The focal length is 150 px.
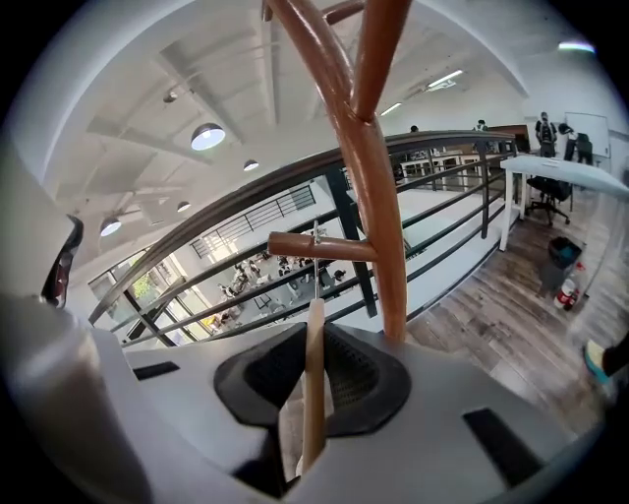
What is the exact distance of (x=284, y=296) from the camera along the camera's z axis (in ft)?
17.096

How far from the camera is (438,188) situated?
231.5cm

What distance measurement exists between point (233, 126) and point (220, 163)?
1524mm

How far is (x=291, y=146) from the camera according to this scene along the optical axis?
491.9 centimetres

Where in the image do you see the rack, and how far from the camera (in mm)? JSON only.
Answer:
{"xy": [378, 197], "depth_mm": 99}

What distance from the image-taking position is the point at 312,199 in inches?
233.86

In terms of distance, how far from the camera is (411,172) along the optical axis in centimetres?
305.1

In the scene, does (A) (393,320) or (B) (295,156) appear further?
(B) (295,156)

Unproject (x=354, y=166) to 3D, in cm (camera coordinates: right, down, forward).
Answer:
(2.6, -5.9, 9.5)

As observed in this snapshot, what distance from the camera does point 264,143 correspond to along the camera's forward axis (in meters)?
4.528

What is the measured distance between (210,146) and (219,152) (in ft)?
11.439

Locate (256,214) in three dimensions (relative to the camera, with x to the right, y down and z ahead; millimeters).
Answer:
(-2499, -1498, 5717)

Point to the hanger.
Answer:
(314, 364)

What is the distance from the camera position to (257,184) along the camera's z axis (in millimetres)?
473

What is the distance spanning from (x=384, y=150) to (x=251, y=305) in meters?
6.479

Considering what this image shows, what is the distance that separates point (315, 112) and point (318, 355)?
680.2 centimetres

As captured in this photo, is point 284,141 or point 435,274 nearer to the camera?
point 435,274

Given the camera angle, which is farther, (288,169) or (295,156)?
(295,156)

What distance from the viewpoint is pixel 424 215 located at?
2.218 ft
